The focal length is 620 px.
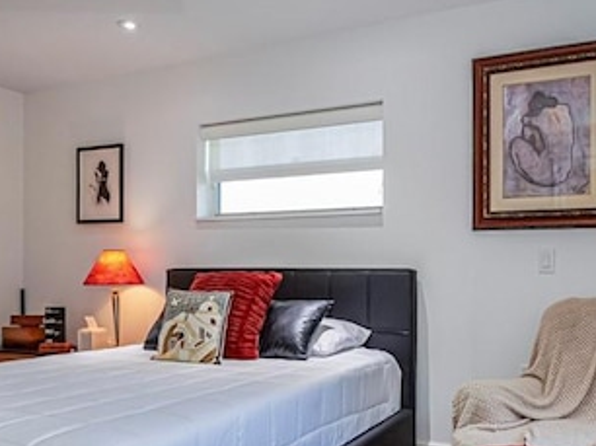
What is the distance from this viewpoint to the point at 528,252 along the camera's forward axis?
9.93 ft

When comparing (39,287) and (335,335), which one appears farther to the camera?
(39,287)

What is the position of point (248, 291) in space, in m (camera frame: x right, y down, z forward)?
(-0.25, 0.36, 3.23)

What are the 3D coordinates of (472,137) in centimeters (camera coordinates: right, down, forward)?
(93, -45, 322)

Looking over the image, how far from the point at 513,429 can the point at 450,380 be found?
99 centimetres

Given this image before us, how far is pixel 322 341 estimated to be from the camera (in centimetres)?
308

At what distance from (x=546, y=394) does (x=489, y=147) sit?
1313 mm

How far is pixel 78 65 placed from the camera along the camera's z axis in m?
4.45

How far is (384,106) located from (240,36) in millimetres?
981

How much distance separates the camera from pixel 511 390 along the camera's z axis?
7.91 feet

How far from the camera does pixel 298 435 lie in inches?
88.6

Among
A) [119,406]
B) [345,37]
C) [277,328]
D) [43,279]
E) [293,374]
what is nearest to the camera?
[119,406]

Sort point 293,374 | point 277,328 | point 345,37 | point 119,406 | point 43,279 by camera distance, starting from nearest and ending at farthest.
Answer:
point 119,406 < point 293,374 < point 277,328 < point 345,37 < point 43,279

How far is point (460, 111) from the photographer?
327 centimetres

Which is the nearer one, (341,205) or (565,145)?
(565,145)

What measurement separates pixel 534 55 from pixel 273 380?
2.04 m

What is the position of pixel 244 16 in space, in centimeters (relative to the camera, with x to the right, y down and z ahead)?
(-27, -111, 354)

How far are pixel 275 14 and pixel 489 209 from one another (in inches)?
61.8

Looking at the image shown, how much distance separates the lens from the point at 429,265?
3305 mm

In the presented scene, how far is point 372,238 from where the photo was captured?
3.51 m

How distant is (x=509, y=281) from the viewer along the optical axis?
121 inches

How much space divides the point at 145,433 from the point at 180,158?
2.84 metres

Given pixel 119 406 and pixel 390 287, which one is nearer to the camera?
pixel 119 406
